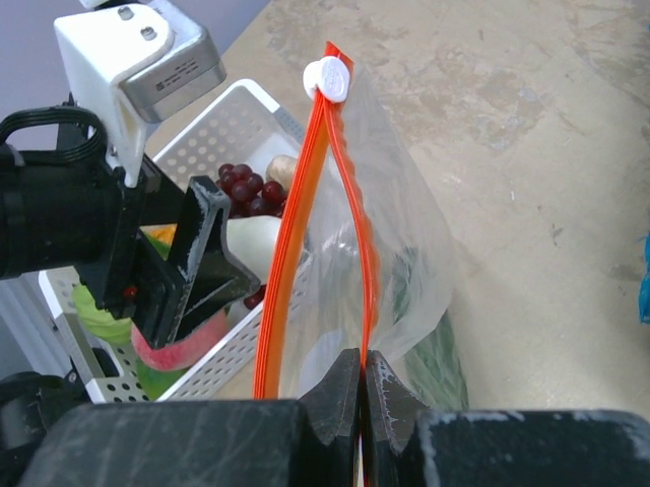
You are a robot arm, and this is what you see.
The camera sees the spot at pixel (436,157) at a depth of 17.4 inches.
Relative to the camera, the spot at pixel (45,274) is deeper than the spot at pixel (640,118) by 3.4 inches.
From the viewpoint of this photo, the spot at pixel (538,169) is 15.8 inches away.
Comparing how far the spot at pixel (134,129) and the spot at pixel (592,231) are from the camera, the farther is the spot at pixel (592,231).
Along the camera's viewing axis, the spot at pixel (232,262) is 10.5 inches out.
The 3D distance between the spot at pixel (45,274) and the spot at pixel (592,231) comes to 20.6 inches.
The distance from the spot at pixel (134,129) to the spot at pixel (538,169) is 13.8 inches.
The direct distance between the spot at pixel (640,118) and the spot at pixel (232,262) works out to 15.2 inches.
